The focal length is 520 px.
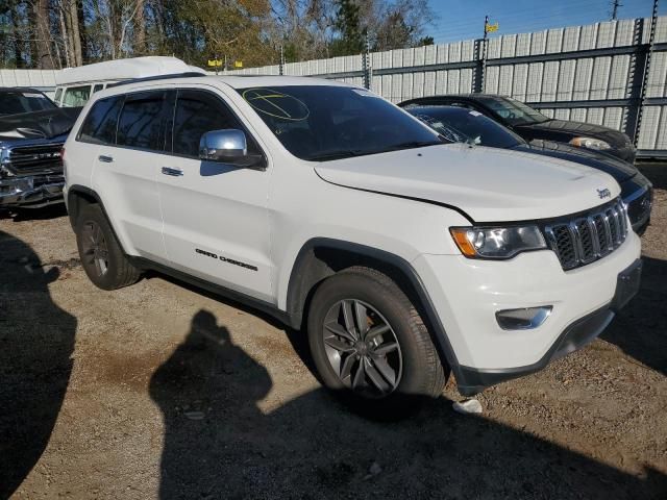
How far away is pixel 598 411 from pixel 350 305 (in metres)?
1.52

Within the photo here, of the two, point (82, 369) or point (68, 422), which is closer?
point (68, 422)

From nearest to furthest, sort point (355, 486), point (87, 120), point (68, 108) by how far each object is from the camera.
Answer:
point (355, 486), point (87, 120), point (68, 108)

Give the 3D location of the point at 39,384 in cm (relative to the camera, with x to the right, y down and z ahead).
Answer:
(-187, 86, 332)

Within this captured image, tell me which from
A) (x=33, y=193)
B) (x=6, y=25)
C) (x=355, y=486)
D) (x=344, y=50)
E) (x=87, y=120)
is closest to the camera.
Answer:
(x=355, y=486)

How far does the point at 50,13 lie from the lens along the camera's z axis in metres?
27.3

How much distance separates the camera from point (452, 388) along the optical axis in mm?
3188

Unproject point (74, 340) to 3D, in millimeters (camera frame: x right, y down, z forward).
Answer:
(-1963, 683, 3957)

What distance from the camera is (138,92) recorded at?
4.21 metres

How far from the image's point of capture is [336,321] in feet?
9.43

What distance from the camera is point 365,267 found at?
270 cm

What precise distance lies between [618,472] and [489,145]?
4.14 m

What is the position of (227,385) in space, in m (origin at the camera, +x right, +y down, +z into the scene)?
(-0.66, 0.85, 3.27)

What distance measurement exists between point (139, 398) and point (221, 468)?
89cm

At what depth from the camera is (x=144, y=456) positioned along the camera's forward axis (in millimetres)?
2641

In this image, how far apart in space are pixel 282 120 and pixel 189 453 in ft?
6.50

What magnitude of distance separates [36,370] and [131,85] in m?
2.34

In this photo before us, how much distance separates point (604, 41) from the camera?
11.1m

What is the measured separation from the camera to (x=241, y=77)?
372 cm

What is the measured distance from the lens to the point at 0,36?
2695cm

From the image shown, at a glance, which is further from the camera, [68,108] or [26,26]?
[26,26]

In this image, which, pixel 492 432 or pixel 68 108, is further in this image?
pixel 68 108

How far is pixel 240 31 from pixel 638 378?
33.5 meters
